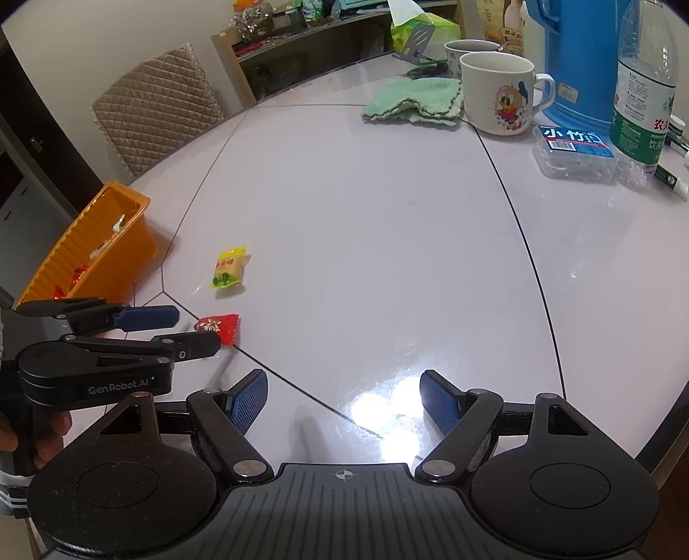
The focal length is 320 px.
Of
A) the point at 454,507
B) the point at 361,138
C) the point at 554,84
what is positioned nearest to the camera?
the point at 454,507

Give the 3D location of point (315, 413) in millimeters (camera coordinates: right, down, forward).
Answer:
(-18, 73, 196)

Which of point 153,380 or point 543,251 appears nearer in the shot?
point 153,380

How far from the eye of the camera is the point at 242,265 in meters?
0.285

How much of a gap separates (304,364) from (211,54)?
1358 millimetres

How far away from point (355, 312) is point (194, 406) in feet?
0.516

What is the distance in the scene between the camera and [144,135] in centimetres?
88.5

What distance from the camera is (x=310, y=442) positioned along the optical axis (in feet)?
0.610

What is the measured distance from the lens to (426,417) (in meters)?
0.177

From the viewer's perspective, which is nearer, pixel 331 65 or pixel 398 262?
pixel 398 262

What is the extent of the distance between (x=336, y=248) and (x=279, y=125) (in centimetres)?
29.9

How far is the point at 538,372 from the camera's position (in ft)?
0.559

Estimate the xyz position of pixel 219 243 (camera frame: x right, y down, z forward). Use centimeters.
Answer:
(-12.9, -5.7, 31.3)

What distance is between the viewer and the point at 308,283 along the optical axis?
0.253 m

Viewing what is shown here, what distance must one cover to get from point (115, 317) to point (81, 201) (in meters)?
3.213

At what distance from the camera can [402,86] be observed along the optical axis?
0.368 metres

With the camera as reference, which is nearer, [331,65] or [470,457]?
[470,457]

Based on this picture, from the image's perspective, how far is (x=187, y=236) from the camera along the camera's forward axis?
0.339m

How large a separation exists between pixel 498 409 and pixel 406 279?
0.521 feet

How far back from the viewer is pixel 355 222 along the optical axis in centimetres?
27.7

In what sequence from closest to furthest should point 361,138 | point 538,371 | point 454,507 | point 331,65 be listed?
point 454,507, point 538,371, point 361,138, point 331,65

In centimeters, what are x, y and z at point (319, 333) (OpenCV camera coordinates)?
(-1.7, 2.5, 22.6)

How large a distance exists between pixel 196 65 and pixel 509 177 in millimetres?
1086
